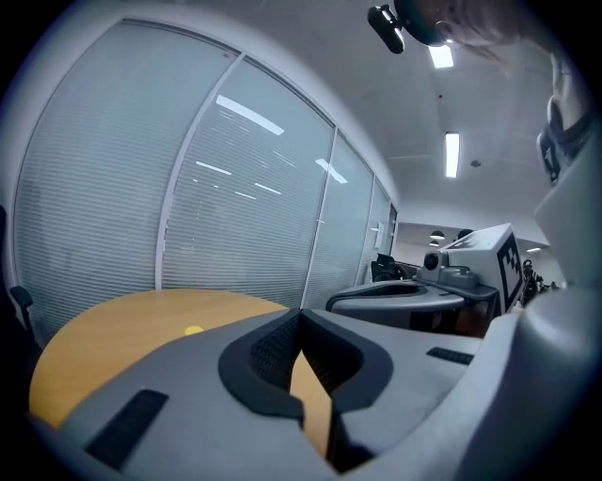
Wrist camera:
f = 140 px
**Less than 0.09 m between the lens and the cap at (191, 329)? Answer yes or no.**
No.

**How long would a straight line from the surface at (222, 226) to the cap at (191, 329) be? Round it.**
Roughly 0.6 m.

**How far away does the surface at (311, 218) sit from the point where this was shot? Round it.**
Roughly 1.2 m.

